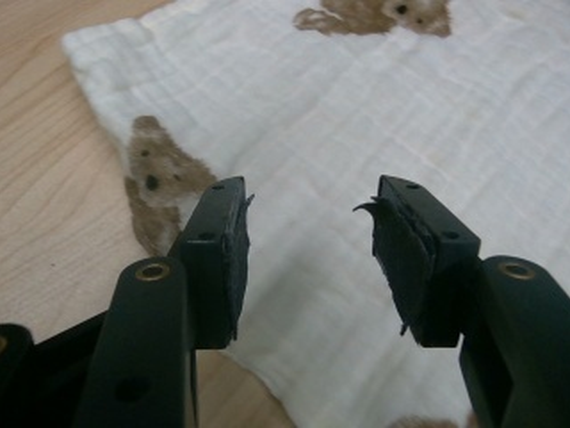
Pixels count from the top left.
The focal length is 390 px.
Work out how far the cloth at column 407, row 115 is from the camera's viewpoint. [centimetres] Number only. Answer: 17.0
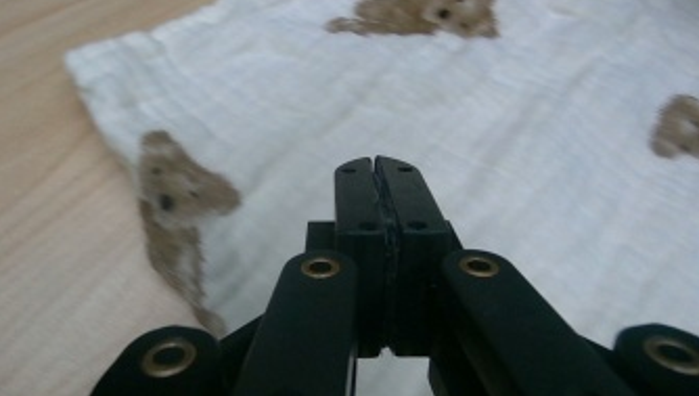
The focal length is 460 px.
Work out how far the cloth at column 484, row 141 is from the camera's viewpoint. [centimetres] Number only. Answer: 18.3
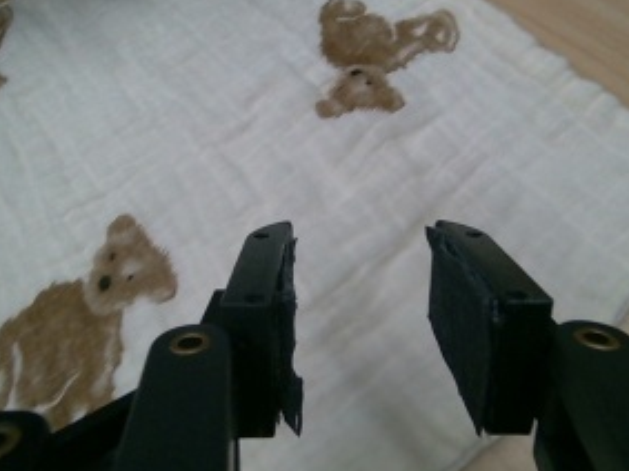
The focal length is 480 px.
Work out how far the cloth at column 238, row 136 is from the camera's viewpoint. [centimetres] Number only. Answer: 19.3
